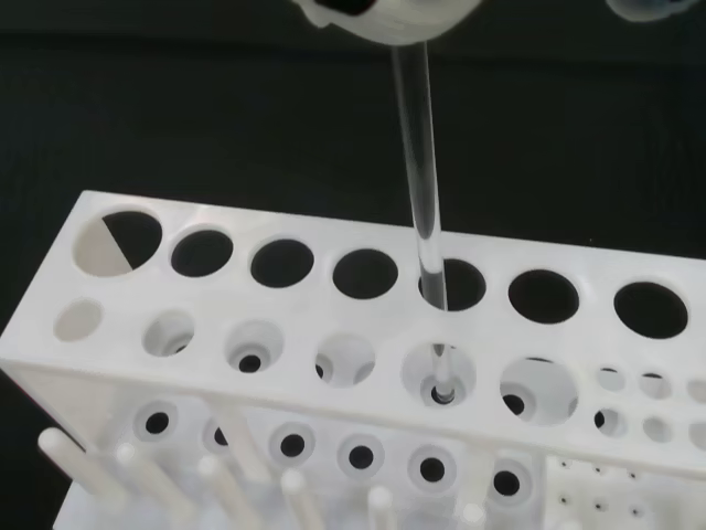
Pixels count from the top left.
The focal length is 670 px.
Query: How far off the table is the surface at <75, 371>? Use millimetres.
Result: 84
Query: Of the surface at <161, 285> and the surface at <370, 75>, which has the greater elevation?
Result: surface at <161, 285>
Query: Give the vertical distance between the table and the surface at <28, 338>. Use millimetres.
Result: 85
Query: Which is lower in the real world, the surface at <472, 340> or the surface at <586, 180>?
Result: surface at <586, 180>
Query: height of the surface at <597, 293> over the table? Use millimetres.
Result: 85
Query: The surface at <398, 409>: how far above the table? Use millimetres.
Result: 86
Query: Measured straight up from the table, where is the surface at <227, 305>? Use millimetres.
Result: 85
